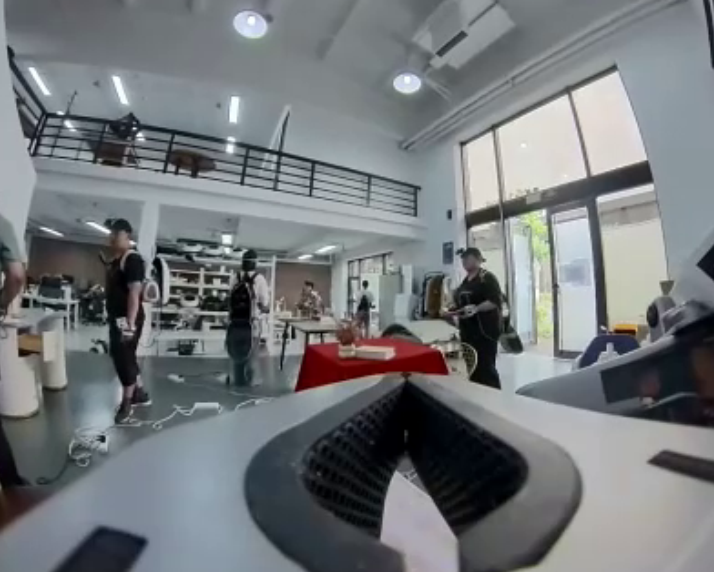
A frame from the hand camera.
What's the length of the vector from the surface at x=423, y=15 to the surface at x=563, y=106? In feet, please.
~10.1 feet.

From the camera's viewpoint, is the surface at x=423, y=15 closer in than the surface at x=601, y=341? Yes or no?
No.

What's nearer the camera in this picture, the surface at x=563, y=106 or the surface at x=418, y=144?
The surface at x=563, y=106.

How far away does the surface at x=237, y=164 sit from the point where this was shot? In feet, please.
~15.3 feet.

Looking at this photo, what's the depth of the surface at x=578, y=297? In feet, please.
~11.1 feet.

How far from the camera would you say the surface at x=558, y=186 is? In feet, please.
~11.4 feet.

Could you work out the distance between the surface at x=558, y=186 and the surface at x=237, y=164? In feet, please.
~18.5 feet.

